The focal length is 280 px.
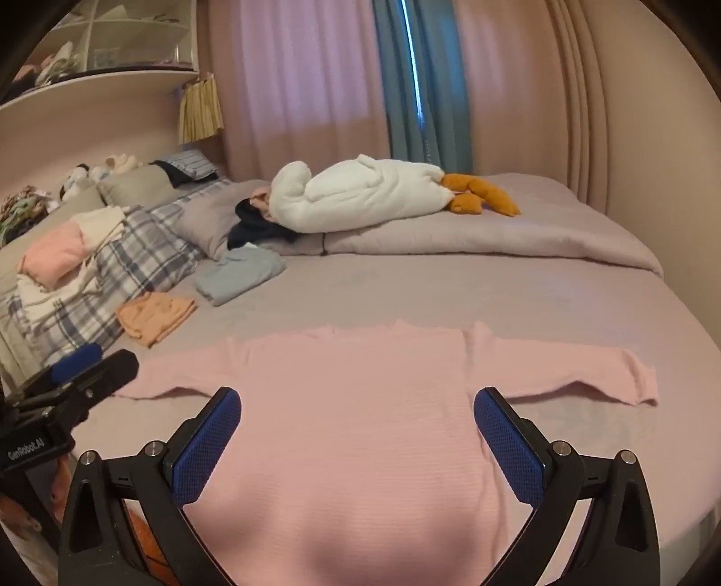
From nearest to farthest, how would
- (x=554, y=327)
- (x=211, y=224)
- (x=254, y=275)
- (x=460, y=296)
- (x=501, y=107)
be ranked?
(x=554, y=327) < (x=460, y=296) < (x=254, y=275) < (x=211, y=224) < (x=501, y=107)

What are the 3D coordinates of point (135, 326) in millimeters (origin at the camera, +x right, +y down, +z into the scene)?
(-589, 45, 553)

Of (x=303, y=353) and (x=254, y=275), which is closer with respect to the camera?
(x=303, y=353)

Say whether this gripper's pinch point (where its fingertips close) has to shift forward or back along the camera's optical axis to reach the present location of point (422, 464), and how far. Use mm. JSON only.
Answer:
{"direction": "forward", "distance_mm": 139}

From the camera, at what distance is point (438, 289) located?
56.7 cm

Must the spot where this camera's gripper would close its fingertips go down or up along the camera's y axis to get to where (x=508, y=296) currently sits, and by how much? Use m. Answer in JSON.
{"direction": "up", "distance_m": 0.063}

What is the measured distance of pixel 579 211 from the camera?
0.73m

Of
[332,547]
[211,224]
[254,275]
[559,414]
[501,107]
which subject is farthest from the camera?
[501,107]

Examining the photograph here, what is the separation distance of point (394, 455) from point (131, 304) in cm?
78.4

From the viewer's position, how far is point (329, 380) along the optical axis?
0.39 meters

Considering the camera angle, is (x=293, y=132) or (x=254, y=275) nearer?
(x=254, y=275)

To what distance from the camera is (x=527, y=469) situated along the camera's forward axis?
6.4 centimetres

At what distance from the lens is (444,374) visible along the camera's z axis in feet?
1.22

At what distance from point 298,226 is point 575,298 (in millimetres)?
708

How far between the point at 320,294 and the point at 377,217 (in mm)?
275

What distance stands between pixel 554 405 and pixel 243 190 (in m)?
1.27

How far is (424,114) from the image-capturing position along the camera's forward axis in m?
1.08

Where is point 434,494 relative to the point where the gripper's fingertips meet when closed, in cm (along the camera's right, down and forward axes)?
(7.6, 15.5, 10.6)

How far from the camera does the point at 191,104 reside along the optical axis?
1070 millimetres

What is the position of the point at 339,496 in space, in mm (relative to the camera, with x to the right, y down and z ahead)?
(-21, 198, 245)

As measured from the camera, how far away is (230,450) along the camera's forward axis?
0.30 m

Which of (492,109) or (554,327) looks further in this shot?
(492,109)

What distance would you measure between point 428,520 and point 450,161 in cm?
142.7

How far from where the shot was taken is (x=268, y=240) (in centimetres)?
80.8

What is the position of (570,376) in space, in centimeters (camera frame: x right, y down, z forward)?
(30.7, 9.8, 31.2)

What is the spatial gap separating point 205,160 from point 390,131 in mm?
1038

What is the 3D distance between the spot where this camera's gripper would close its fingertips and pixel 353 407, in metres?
0.24
